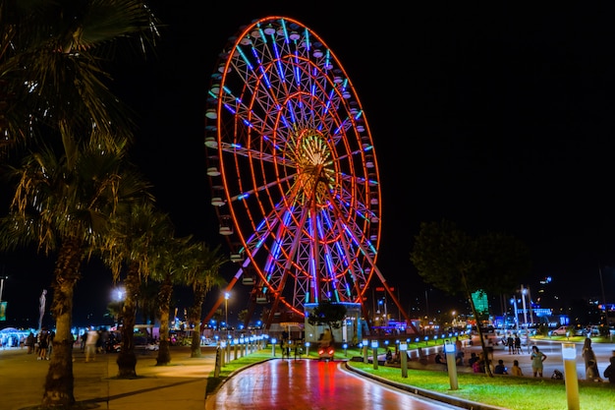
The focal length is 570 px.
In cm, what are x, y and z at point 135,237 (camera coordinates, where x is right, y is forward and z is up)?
(-597, 1984, -112)

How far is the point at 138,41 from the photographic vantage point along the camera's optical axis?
750 centimetres

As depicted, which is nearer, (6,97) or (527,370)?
(6,97)

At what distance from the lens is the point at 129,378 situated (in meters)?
19.3

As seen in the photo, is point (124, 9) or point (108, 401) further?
point (108, 401)

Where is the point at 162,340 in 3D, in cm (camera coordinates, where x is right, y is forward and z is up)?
(-667, 2639, -624)

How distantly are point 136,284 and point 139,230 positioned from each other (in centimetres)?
201

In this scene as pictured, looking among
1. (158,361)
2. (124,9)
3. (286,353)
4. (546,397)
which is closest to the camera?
(124,9)

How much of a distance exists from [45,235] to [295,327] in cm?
4699

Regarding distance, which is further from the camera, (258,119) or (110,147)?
(258,119)

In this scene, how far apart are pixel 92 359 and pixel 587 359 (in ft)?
79.4

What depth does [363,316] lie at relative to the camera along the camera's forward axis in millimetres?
51875

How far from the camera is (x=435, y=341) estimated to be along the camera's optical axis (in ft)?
189

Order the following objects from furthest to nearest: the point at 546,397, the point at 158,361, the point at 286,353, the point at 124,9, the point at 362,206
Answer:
the point at 362,206 > the point at 286,353 > the point at 158,361 > the point at 546,397 > the point at 124,9

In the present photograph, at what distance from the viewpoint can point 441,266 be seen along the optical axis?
21.5 meters

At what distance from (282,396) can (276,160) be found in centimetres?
2505

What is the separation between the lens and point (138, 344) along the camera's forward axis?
5553cm

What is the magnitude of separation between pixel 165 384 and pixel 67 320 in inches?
214

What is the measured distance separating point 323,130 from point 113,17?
119 ft

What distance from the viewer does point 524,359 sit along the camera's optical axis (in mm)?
33906

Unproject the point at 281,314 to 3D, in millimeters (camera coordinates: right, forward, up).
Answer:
(-2995, 65938, -12544)

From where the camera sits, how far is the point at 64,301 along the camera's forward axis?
12797 mm

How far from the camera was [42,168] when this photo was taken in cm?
1201
